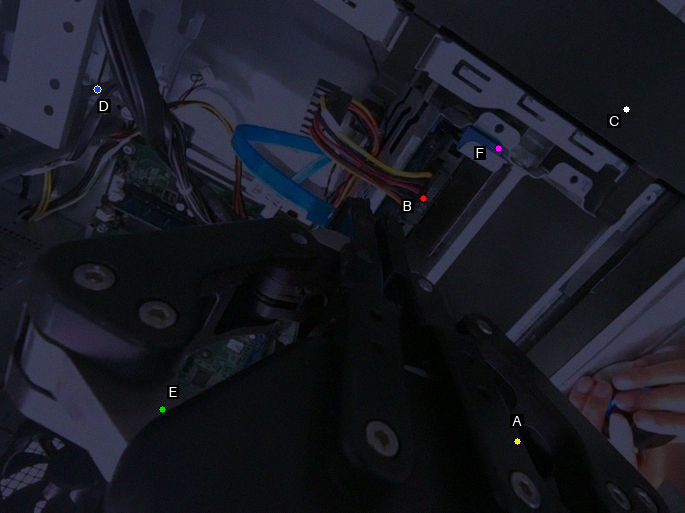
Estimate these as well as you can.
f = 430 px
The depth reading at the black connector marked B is 15.8 cm.
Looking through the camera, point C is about 13.2 cm away.
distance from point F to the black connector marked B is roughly 3.3 cm
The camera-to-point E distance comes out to 6.5 cm.
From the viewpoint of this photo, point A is 7.4 cm away.
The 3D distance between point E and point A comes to 6.0 cm.
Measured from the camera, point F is 15.6 cm away.
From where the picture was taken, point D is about 22.3 cm away.
